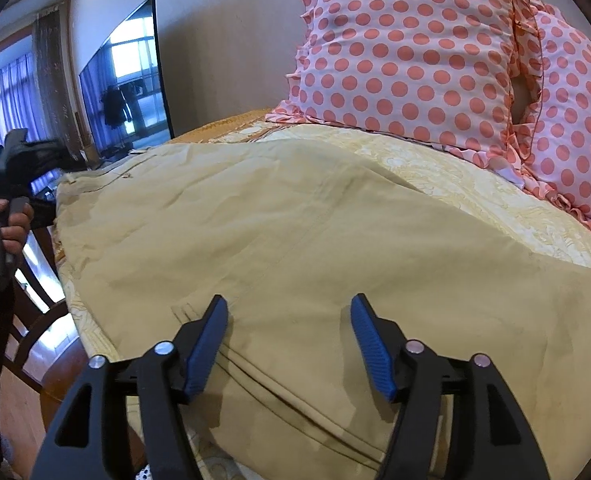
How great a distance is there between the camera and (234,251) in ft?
0.495

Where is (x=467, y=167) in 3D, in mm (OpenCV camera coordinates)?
(245, -103, 276)

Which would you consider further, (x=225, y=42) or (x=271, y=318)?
(x=225, y=42)

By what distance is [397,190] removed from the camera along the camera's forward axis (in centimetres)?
18.8

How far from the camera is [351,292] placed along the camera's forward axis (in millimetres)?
126

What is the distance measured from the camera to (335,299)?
12.3 cm

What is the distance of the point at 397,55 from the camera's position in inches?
11.56

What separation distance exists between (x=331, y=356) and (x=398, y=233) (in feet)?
0.305

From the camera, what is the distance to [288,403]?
0.085m

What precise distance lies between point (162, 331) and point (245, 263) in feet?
0.207

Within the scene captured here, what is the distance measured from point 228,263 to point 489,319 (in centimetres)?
16.1

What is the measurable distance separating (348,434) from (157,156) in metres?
0.380

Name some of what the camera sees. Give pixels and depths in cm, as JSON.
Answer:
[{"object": "pants", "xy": [291, 251], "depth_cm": 14.9}, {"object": "dotted pillows", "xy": [403, 55], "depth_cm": 28.9}, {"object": "yellow bedspread", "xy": [471, 179], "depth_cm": 25.1}]

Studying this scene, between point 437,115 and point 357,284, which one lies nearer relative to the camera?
point 357,284

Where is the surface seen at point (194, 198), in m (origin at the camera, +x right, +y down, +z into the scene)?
(-0.088, -0.037, 0.200)

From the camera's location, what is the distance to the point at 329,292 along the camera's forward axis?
126mm

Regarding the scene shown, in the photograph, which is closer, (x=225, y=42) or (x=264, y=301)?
(x=264, y=301)

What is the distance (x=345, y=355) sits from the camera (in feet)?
0.329
